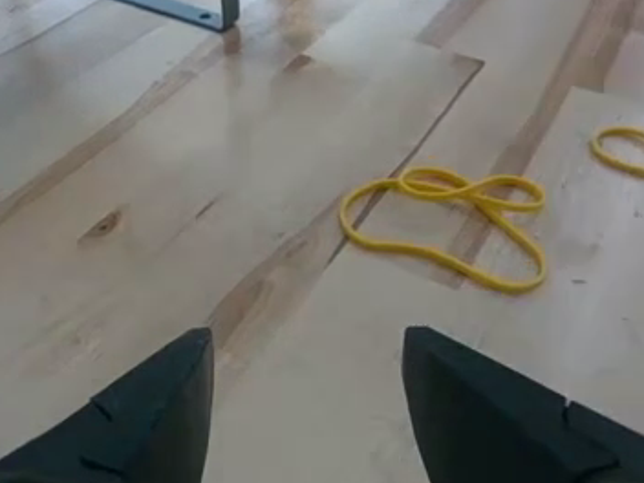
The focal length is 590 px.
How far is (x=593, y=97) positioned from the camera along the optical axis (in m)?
0.30

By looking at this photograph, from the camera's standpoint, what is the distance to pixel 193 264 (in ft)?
0.71

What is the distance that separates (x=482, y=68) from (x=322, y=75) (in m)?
0.08

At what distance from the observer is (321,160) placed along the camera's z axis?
0.26 m

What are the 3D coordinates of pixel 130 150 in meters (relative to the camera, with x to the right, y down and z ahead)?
(-0.087, -0.041, 0.261)

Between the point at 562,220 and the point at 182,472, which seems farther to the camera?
the point at 562,220

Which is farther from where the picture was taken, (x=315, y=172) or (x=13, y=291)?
(x=315, y=172)

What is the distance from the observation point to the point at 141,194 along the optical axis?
9.47 inches

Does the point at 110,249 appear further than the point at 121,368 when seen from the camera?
Yes

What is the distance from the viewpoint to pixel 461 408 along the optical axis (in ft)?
0.28

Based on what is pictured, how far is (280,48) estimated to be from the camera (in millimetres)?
328

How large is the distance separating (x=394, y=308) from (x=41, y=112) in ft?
0.65

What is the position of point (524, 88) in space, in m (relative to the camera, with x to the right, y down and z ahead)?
(0.100, -0.076, 0.309)

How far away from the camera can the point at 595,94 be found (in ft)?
1.01

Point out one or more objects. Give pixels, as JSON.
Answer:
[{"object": "bands", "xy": [445, 222]}]

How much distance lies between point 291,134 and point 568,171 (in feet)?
0.40

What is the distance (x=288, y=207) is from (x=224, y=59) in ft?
0.40

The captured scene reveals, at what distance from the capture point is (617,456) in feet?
0.21
